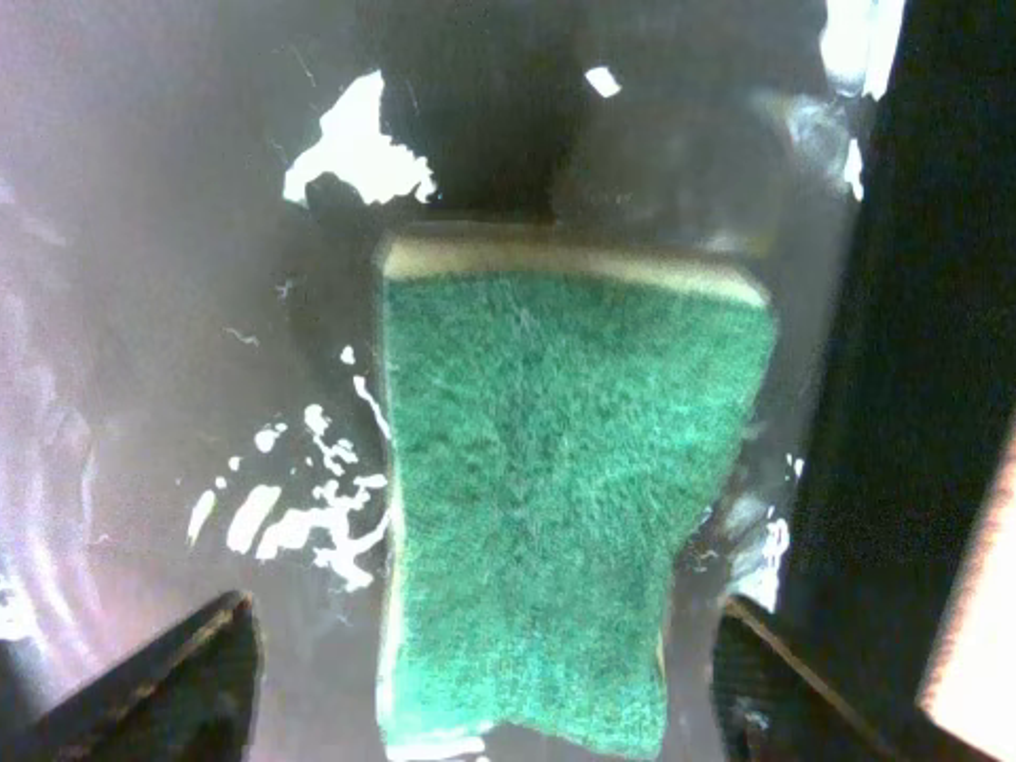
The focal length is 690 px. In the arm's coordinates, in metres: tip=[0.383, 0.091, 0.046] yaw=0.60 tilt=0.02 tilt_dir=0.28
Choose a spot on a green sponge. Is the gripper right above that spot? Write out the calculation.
Green sponge: pixel (553, 413)
Going straight down, the gripper lands at: (480, 539)
Offset right in the image ≈ 0.011 m
Offset up in the image ≈ 0.024 m
Image right, in the arm's axes = (cos(yaw), sin(yaw)) = (cos(0.60), sin(0.60)) = (0.825, 0.565)
Image up, in the arm's axes = (-sin(yaw), cos(yaw)) = (-0.565, 0.825)
Move = offset right × image right + offset up × image up = 0.011 × (0.825, 0.565) + 0.024 × (-0.565, 0.825) = (-0.004, 0.026) m
Goal = tip + move = (0.383, 0.091) + (-0.004, 0.026) = (0.379, 0.117) m
Distance to move = √((-0.004)² + 0.026²) = 0.026 m
Lined up (within 0.02 m)? 0.026 ≥ 0.02, so no
